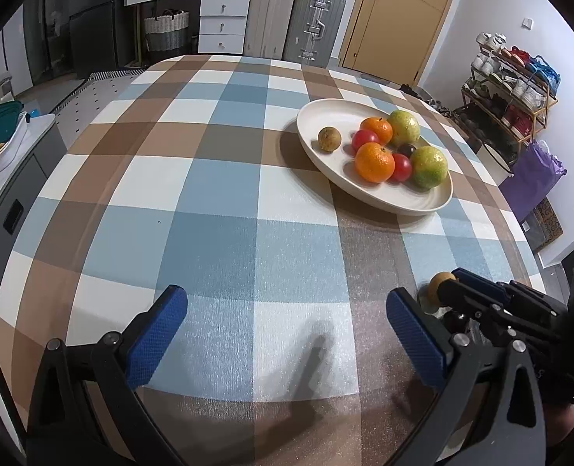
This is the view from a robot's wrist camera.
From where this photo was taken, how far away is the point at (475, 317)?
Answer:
4.7 inches
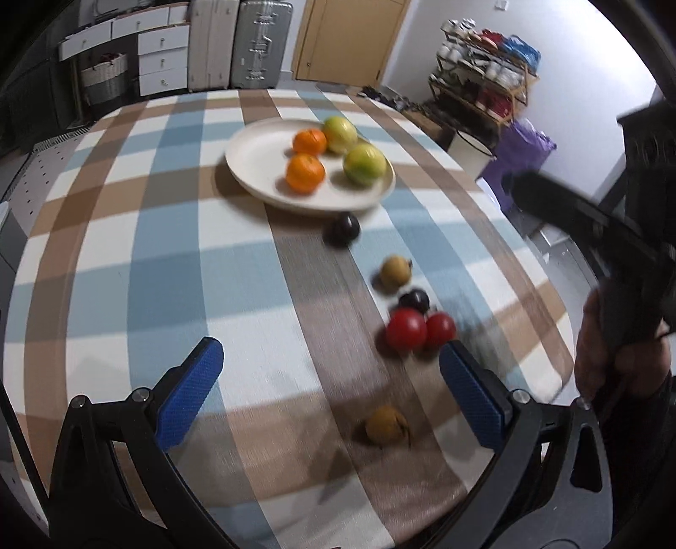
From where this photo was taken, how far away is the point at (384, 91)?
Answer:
84.7 inches
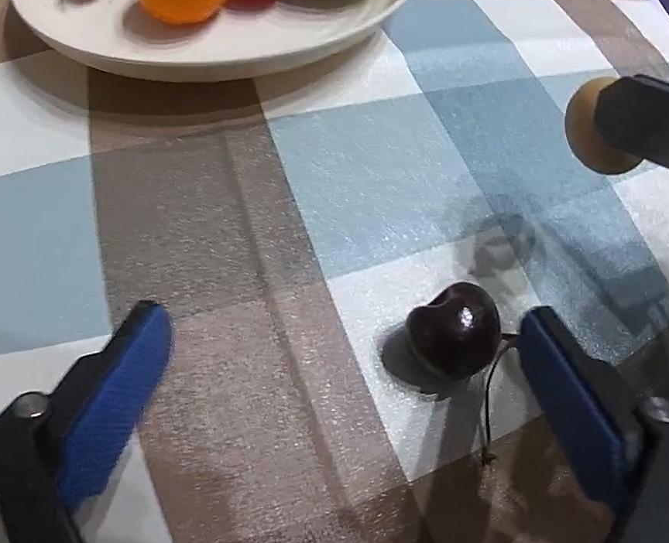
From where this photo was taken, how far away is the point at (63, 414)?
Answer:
2.8 inches
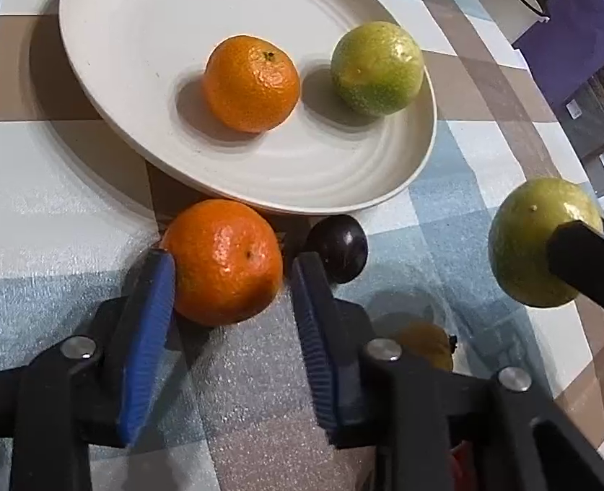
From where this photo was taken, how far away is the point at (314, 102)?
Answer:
8.6 inches
